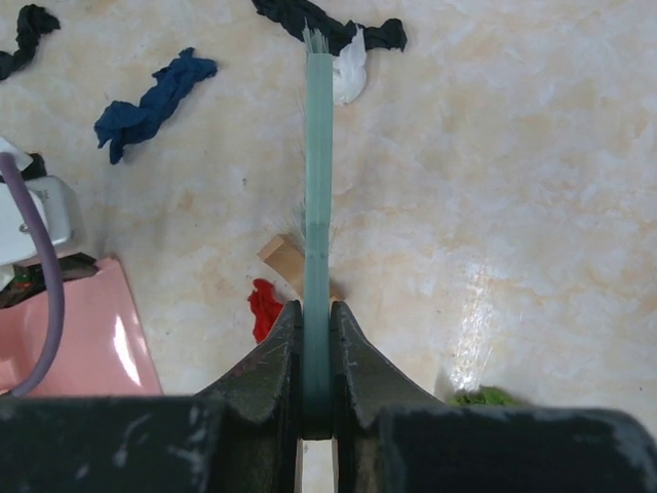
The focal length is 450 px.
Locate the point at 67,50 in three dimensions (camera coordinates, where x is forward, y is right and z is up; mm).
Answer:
(417, -246, 184)

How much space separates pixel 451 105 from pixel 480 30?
6.3cm

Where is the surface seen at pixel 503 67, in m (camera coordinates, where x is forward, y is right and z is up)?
(0.350, 0.139, 0.142)

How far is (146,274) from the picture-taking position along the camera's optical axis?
1.328 feet

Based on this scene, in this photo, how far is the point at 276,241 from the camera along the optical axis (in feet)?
1.18

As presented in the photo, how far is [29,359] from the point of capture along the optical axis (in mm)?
426

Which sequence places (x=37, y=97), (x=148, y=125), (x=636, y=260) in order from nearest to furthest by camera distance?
(x=636, y=260)
(x=148, y=125)
(x=37, y=97)

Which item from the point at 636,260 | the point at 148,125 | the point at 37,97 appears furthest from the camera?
the point at 37,97

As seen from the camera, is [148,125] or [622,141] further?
[148,125]

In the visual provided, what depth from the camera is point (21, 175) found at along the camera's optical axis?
9.06 inches

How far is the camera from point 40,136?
1.387 ft

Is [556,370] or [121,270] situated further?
[121,270]

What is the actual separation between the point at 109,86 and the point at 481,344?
40.0 cm

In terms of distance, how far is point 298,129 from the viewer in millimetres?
379

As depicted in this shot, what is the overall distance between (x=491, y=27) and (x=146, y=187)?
32.3 centimetres

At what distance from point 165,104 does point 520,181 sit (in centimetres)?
30.1

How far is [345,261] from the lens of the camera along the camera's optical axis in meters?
0.37

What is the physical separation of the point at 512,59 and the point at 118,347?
0.42 m

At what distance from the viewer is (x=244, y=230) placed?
0.39 meters

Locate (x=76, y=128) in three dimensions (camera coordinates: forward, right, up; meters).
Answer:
(0.416, -0.236, 0.110)

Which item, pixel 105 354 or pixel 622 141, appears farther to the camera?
pixel 105 354

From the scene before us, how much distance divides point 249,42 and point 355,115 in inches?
4.50

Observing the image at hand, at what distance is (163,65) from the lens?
400 millimetres
